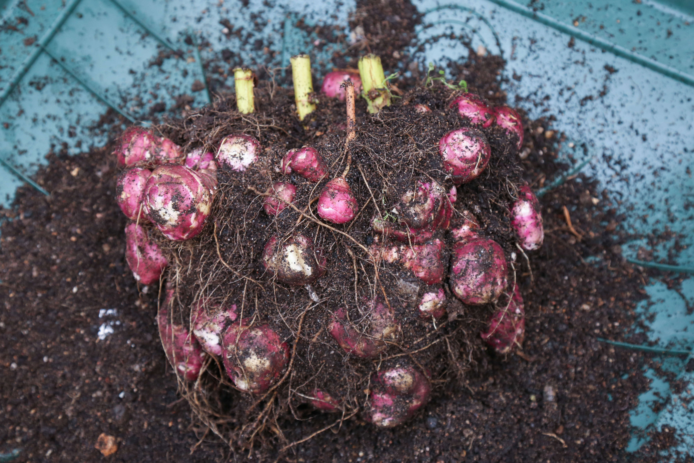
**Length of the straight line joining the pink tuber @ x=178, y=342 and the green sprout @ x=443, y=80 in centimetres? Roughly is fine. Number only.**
25

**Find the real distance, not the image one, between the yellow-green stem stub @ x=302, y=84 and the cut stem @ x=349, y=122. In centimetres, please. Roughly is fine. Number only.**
6

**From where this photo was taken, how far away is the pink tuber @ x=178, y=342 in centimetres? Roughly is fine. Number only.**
37

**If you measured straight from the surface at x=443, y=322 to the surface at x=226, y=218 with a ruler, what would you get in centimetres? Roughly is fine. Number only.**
15

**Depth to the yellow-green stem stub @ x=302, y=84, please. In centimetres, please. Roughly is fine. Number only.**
39

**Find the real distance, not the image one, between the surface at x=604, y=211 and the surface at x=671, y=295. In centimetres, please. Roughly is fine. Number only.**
8

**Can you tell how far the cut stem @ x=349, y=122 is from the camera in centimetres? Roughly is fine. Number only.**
35

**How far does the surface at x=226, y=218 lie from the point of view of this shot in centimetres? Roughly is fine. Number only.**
35

